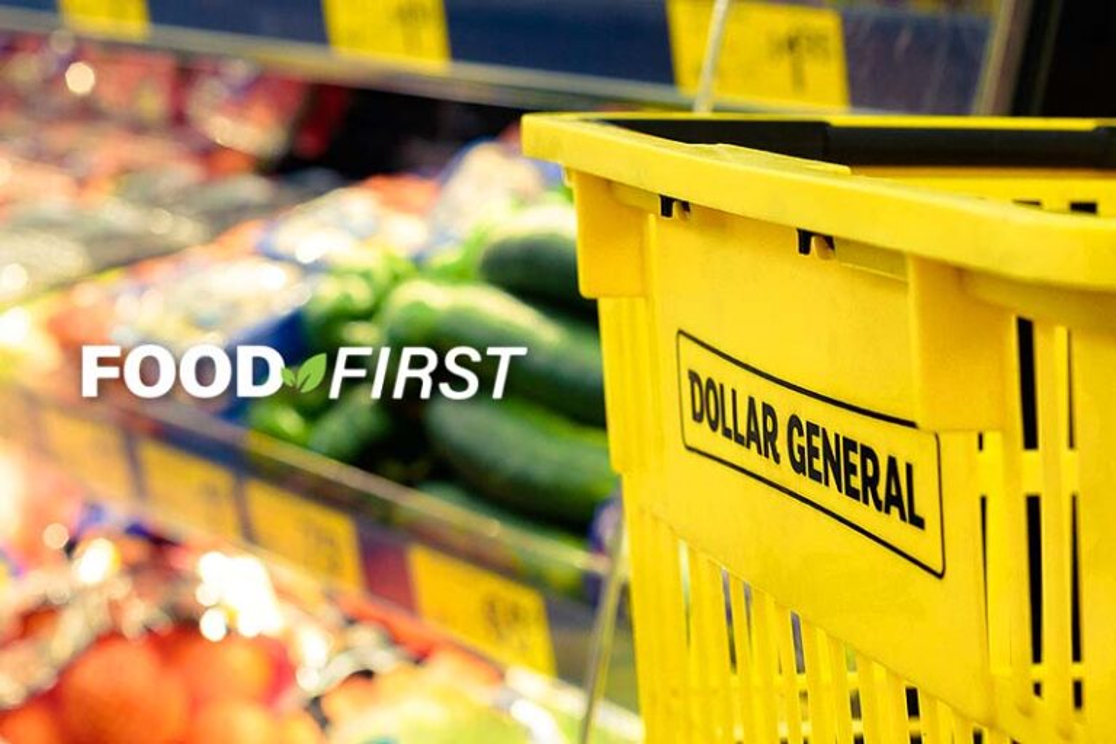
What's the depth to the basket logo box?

That's 99 cm.

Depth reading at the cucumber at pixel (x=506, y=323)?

Approximately 169 cm.

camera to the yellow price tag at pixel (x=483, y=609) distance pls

150 cm, roughly.

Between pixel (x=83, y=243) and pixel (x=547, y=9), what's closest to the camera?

That's pixel (x=547, y=9).

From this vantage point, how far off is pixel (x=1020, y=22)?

Estimated at 132 cm.

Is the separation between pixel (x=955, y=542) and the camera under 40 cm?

No

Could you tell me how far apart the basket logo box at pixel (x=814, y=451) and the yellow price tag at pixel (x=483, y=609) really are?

Straight line: 55 cm.

